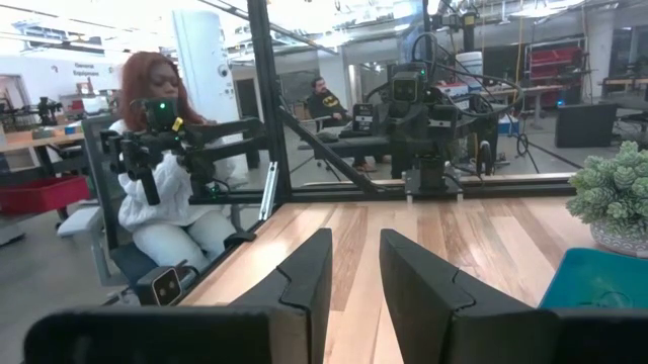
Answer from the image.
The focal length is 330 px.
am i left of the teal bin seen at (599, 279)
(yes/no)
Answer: yes
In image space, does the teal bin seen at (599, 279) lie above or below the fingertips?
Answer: below
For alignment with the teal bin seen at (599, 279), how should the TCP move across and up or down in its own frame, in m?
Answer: right 0.272m; down 0.154m
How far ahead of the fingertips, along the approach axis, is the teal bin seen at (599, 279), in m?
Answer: approx. 0.184m
